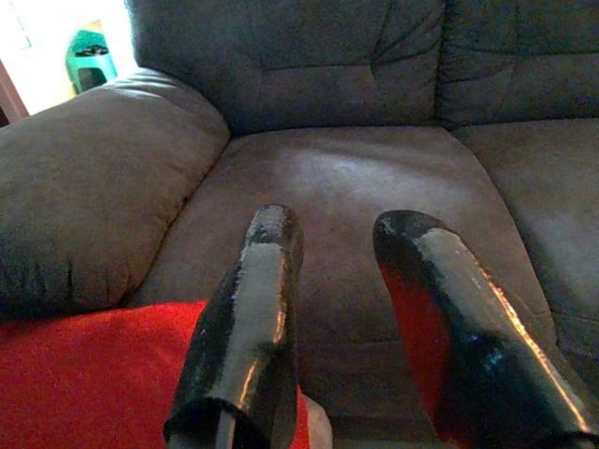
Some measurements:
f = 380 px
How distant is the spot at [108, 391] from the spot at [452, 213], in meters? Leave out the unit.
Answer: 0.44
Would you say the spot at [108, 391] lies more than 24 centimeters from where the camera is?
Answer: yes
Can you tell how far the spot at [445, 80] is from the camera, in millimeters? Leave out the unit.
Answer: 792
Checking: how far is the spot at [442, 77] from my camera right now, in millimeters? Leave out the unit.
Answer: 791
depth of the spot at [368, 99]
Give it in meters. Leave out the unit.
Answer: 0.78
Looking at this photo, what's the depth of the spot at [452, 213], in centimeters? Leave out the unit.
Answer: 50
